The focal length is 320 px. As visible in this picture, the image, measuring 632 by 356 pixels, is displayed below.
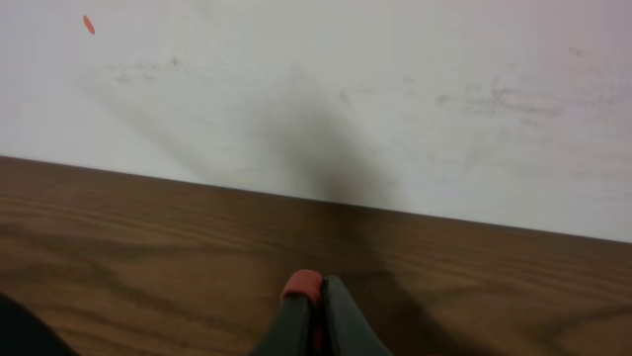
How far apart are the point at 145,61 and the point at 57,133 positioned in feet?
0.548

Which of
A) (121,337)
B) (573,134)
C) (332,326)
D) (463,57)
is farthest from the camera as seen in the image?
(121,337)

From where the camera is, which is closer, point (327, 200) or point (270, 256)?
point (270, 256)

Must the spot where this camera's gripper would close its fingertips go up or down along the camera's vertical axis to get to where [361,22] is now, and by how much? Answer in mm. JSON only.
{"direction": "up", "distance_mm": 127}

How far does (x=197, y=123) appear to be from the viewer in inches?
11.03

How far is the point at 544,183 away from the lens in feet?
0.884

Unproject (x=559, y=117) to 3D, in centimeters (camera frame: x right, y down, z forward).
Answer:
(16.6, -4.3, 21.9)

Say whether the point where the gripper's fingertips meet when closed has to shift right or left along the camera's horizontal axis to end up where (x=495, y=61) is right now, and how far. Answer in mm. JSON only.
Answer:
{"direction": "right", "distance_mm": 110}

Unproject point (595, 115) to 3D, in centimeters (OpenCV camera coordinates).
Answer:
(18.7, -4.3, 21.3)

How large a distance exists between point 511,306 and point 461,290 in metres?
0.043

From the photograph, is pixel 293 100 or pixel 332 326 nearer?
pixel 332 326

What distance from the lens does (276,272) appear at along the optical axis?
295mm

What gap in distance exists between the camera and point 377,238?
321 millimetres

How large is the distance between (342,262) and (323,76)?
0.171 meters

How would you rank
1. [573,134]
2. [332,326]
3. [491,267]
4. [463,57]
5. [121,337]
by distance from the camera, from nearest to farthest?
[332,326], [463,57], [573,134], [121,337], [491,267]

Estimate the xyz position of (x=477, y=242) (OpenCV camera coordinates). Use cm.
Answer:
(16.1, 6.4, 32.3)

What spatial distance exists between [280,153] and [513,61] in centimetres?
19.0

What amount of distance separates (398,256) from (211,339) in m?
0.180

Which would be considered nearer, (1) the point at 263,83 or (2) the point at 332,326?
(2) the point at 332,326

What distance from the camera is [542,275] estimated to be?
0.303 metres

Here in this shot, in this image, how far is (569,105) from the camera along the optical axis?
21.1 centimetres

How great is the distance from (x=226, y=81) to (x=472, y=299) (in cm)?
27.9

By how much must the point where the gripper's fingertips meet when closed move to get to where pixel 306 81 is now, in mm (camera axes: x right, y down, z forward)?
(-8, -103, 135)

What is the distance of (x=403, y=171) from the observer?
0.286 metres

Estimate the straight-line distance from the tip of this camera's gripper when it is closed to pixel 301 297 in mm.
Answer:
18

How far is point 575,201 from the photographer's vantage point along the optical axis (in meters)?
0.281

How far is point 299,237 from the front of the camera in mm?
318
